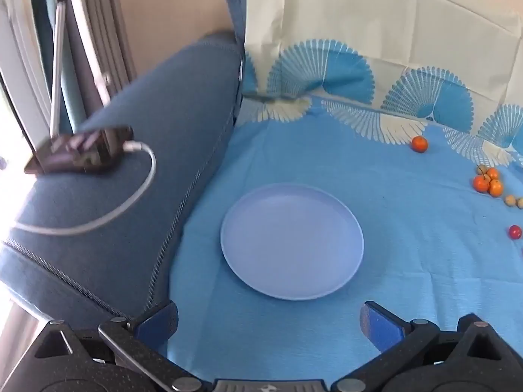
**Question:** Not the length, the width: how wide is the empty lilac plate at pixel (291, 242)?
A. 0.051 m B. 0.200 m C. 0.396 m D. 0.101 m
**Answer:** B

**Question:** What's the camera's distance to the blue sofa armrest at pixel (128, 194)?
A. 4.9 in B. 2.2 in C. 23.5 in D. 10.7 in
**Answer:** D

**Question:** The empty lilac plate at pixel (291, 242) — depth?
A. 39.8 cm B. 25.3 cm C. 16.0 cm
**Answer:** A

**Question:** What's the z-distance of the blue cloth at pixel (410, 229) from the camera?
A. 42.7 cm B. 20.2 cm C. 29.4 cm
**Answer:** A

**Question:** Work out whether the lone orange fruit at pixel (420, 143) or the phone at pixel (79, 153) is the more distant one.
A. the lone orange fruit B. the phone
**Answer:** A

